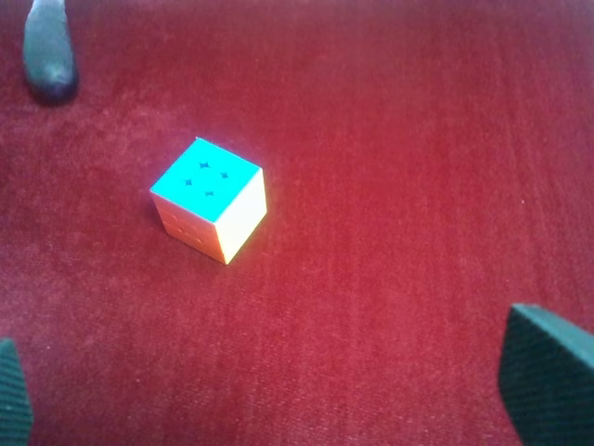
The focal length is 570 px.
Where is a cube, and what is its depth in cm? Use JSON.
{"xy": [209, 197], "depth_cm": 38.0}
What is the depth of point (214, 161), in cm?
39.7
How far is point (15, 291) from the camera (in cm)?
40.6
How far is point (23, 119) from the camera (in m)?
0.496
